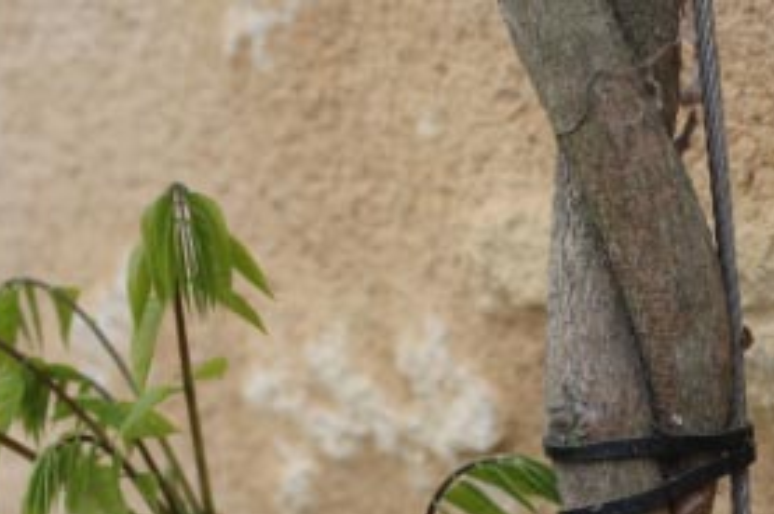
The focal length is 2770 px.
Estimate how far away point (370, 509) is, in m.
0.81
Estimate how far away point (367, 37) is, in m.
0.75
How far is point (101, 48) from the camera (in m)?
0.82
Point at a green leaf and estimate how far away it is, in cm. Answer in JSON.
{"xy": [208, 252], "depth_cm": 60.9}
